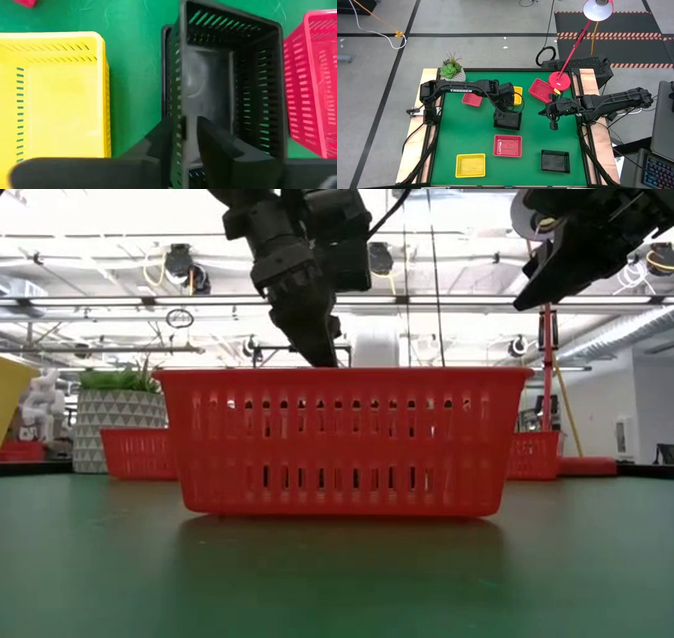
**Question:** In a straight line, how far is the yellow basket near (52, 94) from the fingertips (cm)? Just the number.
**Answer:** 16.5

